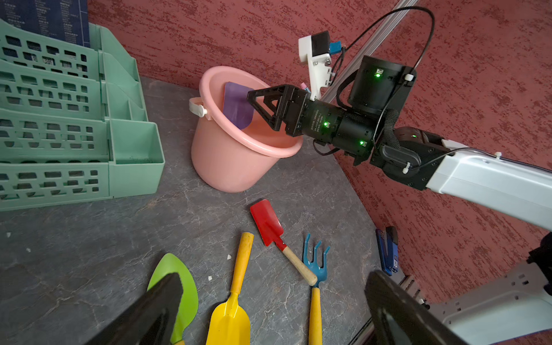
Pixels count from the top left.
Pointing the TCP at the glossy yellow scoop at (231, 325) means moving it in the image down.
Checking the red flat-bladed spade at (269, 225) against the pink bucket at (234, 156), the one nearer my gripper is the pink bucket.
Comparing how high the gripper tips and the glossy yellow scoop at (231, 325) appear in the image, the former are higher.
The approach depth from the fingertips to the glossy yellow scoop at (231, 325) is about 0.11m.
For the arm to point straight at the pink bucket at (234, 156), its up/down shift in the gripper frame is 0.04m down.
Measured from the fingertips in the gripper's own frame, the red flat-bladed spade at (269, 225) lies 0.01m left, 0.23m down and 0.30m forward.
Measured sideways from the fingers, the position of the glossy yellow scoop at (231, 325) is 0.07m left.
